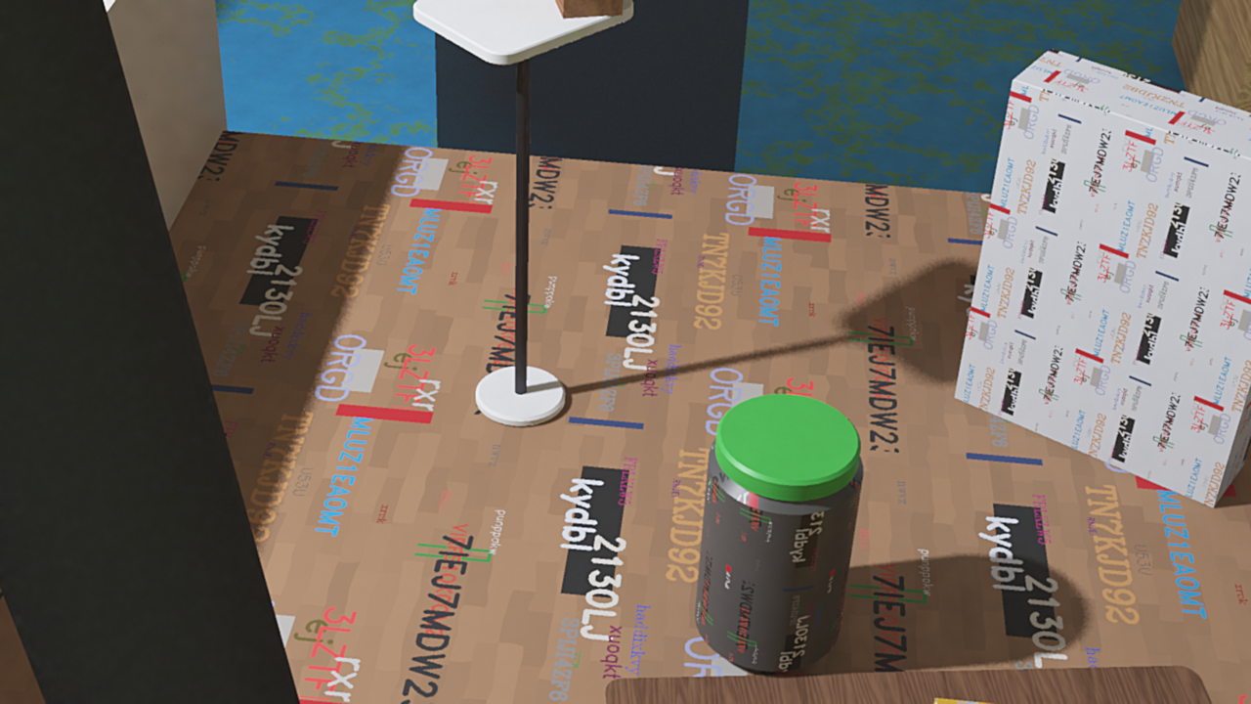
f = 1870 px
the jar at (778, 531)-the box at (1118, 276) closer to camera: jar
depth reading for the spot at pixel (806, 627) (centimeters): 108
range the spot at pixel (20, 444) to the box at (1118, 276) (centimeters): 84
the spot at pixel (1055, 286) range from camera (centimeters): 124
